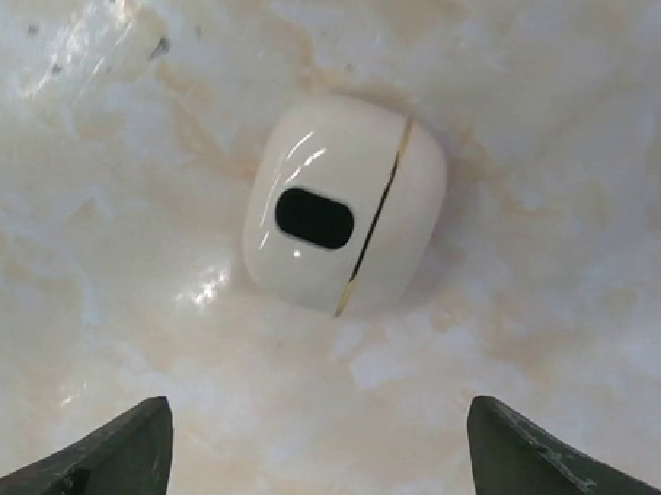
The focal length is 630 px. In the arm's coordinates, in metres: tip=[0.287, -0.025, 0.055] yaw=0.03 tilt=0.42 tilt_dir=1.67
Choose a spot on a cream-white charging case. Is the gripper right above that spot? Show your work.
Cream-white charging case: at (351, 181)
Where the gripper would land: (326, 332)
Gap right in the image ≈ 0.006 m
Gap up in the image ≈ 0.050 m
Image right, in the arm's axes = (cos(yaw), sin(yaw)) = (cos(0.03), sin(0.03)) = (1.000, 0.030)
Image up, in the arm's axes = (-sin(yaw), cos(yaw)) = (-0.030, 1.000)
Move = gap right × image right + gap up × image up = 0.006 × (1.000, 0.030) + 0.050 × (-0.030, 1.000) = (0.005, 0.050) m
New position = tip + move = (0.287, -0.025) + (0.005, 0.050) = (0.292, 0.025) m
Length of the move = √(0.005² + 0.050²) = 0.050 m
Lined up (within 0.02 m)? 0.050 ≥ 0.02, so no
